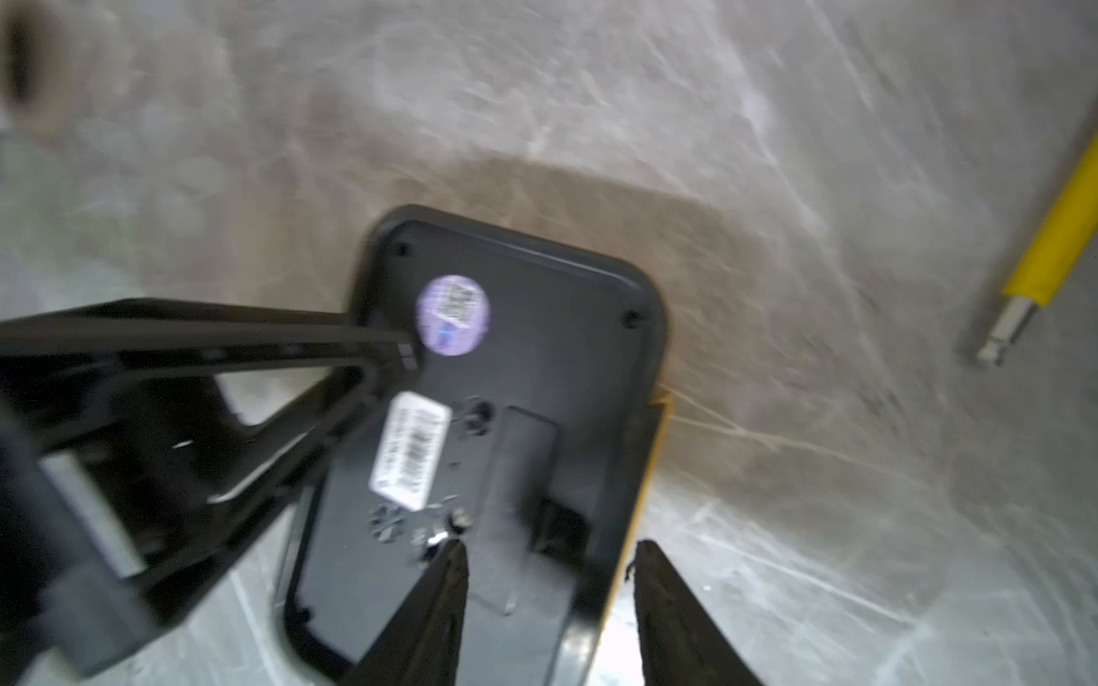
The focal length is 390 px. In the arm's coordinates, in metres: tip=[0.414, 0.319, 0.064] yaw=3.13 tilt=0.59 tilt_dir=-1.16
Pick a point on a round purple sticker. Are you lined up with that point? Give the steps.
Round purple sticker: pixel (452, 308)
Going straight down, the gripper lands at: (562, 537)
Error right in the image ≈ -0.035 m
Error up in the image ≈ 0.062 m
Image right, in the arm's axes = (cos(yaw), sin(yaw)) = (cos(3.13), sin(3.13)) = (-1.000, 0.012)
Image up, in the arm's axes = (-sin(yaw), cos(yaw)) = (-0.012, -1.000)
Move = error right × image right + error up × image up = -0.035 × (-1.000, 0.012) + 0.062 × (-0.012, -1.000) = (0.034, -0.062) m
Goal = tip + move = (0.414, 0.319) + (0.034, -0.062) = (0.448, 0.257) m
Length of the move = √(0.034² + (-0.062)²) = 0.071 m
Lined up (within 0.02 m)? 0.071 ≥ 0.02, so no
